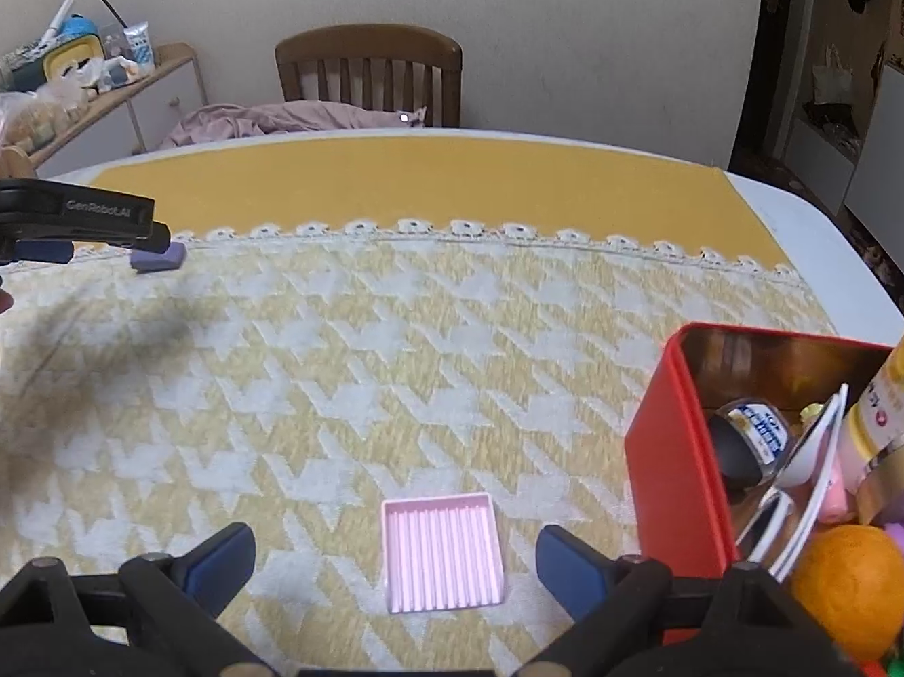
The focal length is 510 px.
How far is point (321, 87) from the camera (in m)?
0.950
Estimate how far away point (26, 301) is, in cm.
32.6
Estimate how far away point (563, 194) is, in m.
0.345
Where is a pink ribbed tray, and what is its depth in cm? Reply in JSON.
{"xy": [443, 551], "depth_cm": 18.5}
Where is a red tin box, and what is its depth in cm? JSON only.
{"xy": [666, 453], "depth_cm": 16.3}
